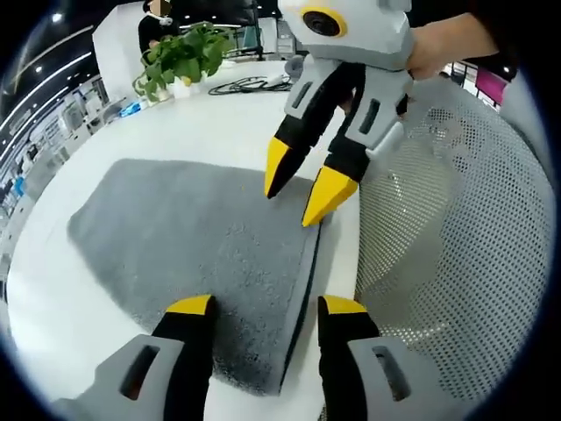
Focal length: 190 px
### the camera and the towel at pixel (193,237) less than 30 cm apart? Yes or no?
Yes.

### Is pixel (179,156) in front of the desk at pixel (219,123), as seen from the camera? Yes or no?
Yes.

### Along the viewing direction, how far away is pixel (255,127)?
Around 30.5 cm.

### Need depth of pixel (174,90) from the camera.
Around 53.3 cm.

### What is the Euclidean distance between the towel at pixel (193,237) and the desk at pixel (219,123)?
Around 27.3 cm.

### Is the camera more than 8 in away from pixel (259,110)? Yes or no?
Yes.

